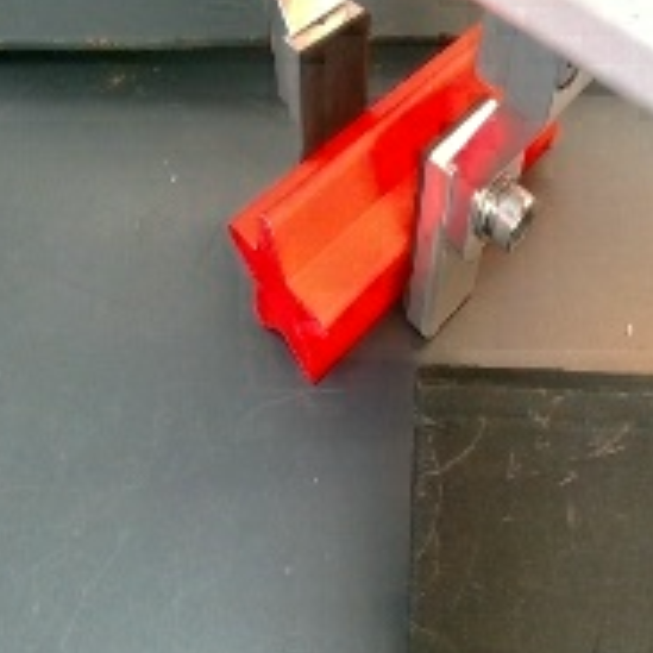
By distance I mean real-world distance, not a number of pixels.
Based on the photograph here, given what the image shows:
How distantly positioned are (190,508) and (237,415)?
2.0cm

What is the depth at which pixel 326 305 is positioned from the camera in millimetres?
127

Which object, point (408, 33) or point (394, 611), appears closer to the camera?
point (394, 611)

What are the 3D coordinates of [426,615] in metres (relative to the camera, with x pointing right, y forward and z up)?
(0.017, 0.095, -0.038)

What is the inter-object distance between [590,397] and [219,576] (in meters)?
0.076

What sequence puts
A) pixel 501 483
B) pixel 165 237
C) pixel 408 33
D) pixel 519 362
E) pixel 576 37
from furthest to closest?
1. pixel 408 33
2. pixel 165 237
3. pixel 519 362
4. pixel 501 483
5. pixel 576 37

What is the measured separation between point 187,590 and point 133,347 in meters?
0.052

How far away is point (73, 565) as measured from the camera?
0.117 meters

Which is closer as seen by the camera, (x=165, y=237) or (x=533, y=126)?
(x=533, y=126)

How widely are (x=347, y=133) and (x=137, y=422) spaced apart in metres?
0.073

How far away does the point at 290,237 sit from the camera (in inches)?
5.09

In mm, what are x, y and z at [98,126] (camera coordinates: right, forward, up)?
(-77, 191, 50)

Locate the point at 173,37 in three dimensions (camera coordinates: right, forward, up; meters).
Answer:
(-0.052, 0.194, 0.074)

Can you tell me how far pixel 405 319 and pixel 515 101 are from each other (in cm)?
4.9

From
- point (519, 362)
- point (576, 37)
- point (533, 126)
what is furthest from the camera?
point (519, 362)

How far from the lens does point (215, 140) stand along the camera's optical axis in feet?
0.604

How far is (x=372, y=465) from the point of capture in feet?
0.408

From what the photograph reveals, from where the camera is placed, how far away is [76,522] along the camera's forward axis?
4.78 inches

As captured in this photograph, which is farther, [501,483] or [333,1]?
[333,1]

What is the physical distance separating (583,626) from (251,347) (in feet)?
0.286

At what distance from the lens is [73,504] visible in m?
0.123

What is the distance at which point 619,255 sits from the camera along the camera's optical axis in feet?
0.494

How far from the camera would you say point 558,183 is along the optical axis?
16.6 centimetres
